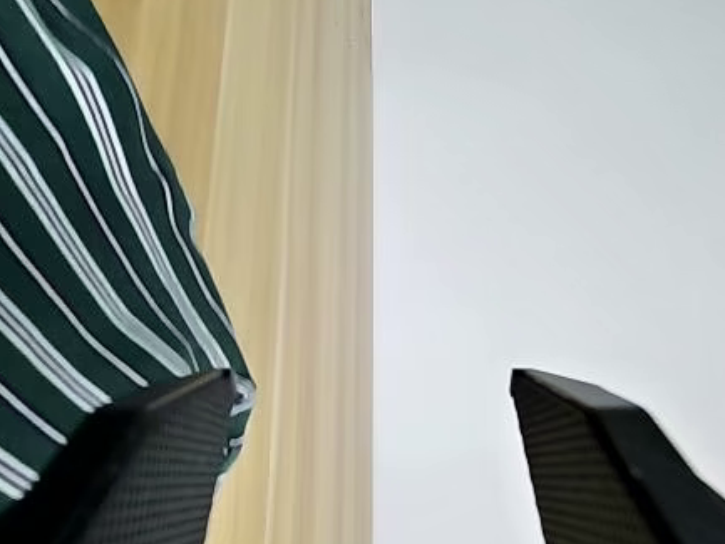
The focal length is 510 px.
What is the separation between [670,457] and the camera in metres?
0.063

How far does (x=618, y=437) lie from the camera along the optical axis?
65 mm

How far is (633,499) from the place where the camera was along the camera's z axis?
0.059 metres

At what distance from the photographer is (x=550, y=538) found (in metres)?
0.080

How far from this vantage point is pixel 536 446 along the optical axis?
0.086m

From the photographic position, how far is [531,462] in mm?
88

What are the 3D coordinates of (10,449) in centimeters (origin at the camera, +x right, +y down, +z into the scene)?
(-10.4, 5.2, 13.8)

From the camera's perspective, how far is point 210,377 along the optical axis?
0.088m

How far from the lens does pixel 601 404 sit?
7.1 centimetres

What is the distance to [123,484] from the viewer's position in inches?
2.26

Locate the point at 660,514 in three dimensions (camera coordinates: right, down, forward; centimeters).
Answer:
(3.4, 2.8, 5.7)
